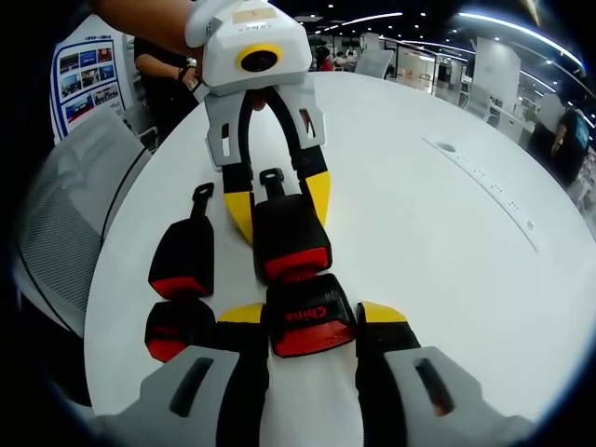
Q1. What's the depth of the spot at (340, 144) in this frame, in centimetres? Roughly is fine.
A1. 30

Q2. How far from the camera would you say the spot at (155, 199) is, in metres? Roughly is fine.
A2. 0.24

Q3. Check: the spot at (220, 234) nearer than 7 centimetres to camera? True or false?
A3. False.

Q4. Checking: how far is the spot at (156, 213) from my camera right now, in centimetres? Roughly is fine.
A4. 22

